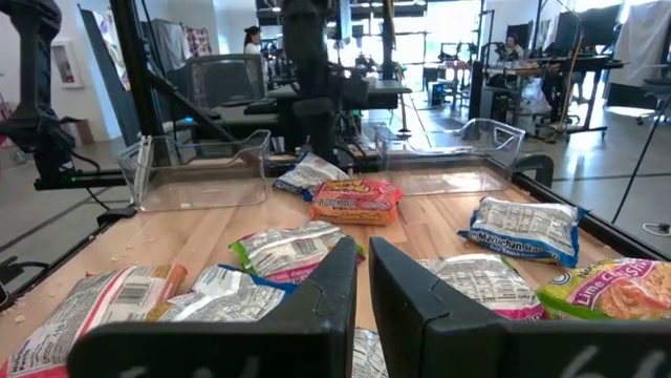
Quick one: depth of the orange-red Maruchan packet at (350, 201) (centimeters)? Just the number.
Answer:
52.7
